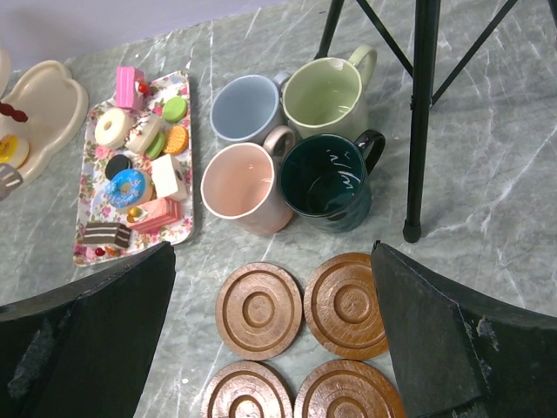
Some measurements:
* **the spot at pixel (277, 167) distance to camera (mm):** 366
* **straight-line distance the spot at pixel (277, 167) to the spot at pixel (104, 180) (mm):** 350
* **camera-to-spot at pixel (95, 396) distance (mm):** 88
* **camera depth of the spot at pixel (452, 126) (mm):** 394
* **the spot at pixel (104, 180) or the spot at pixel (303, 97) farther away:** spot at pixel (104, 180)
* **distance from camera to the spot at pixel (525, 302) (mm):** 318
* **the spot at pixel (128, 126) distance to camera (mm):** 549
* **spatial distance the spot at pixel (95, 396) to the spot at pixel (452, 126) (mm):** 416
